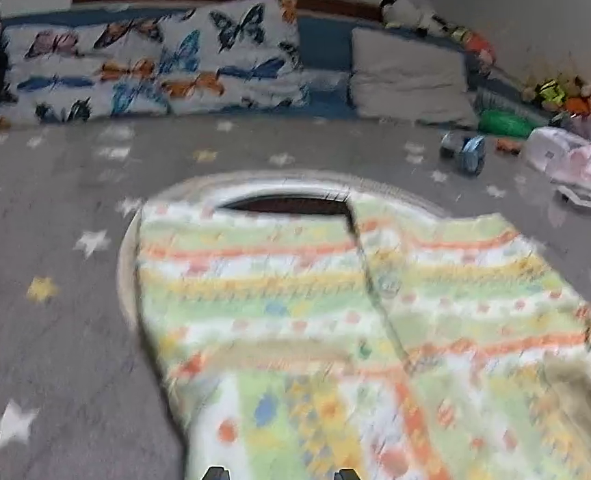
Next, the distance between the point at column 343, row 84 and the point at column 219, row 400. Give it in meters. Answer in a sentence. The 3D distance between the point at column 343, row 84 and the point at column 219, row 400 comes to 2.133 m.
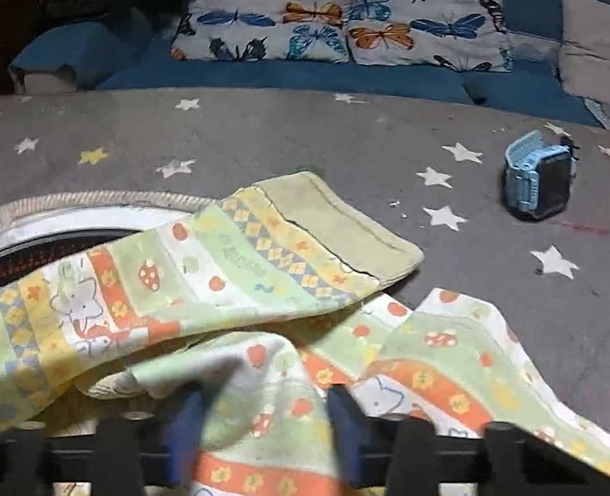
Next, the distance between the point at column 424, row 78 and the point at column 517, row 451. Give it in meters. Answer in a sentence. The 3D distance between the point at column 424, row 78 and the point at column 517, row 451 comes to 1.511 m.
